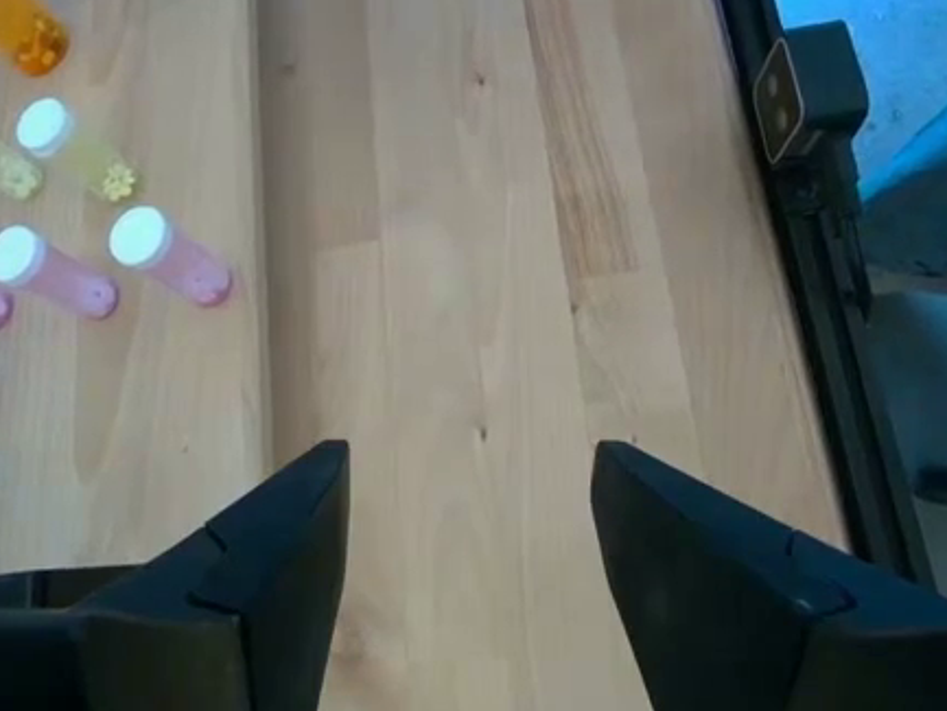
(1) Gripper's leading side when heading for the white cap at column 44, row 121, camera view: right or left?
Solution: Left.
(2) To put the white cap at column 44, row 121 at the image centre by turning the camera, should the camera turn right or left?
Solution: Left.
